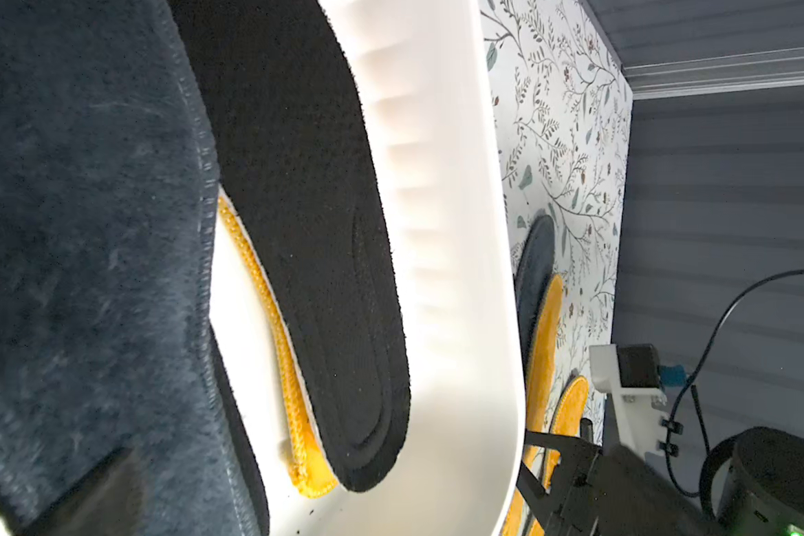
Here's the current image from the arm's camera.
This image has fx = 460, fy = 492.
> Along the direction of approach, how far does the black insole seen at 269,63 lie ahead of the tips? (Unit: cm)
11.5 cm.
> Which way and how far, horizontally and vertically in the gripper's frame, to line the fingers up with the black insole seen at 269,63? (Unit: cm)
3.6 cm left; 5.5 cm up.
